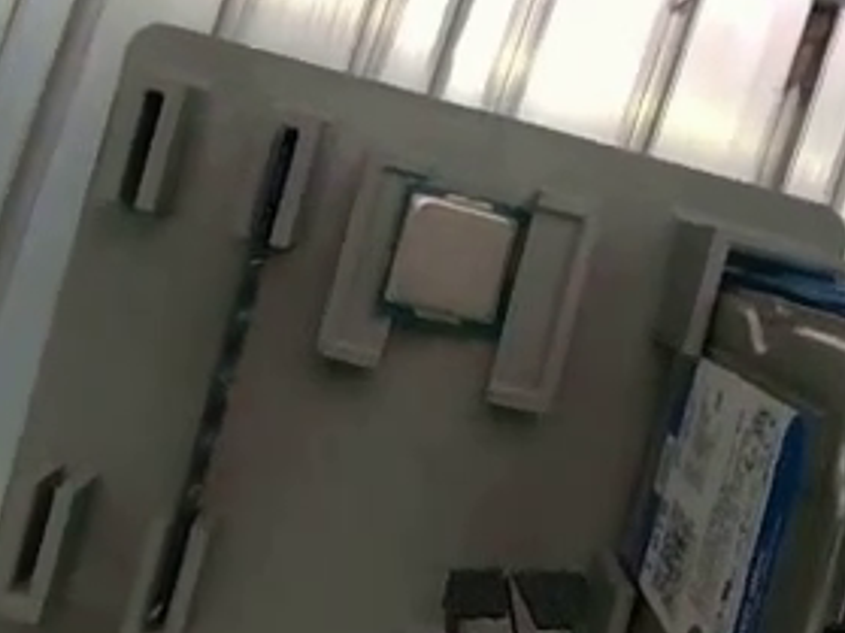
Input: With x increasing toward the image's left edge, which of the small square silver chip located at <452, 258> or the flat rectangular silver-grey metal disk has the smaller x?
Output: The flat rectangular silver-grey metal disk.
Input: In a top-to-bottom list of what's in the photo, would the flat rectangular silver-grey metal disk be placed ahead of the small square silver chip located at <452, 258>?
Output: No.
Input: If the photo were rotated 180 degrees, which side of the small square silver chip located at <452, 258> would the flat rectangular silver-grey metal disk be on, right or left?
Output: Left.
